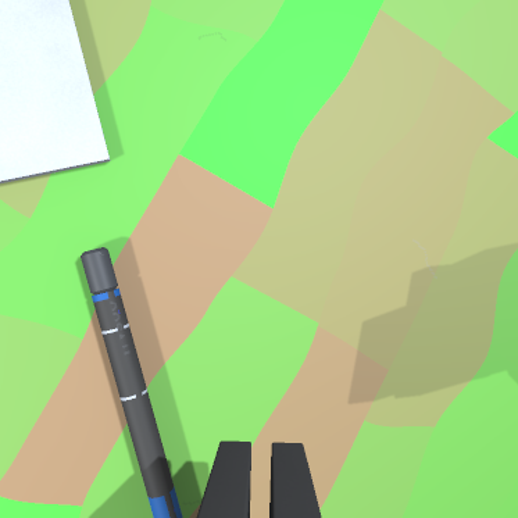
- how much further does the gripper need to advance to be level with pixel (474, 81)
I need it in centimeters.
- 8.4 cm.
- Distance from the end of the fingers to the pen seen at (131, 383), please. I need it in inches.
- Approximately 2.0 in.
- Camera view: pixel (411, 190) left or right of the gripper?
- Right, judging by the image.
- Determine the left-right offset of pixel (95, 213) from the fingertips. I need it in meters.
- Maybe 0.051 m left.
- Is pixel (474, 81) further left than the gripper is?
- No.
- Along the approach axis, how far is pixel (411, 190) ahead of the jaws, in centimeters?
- 7.1 cm more.
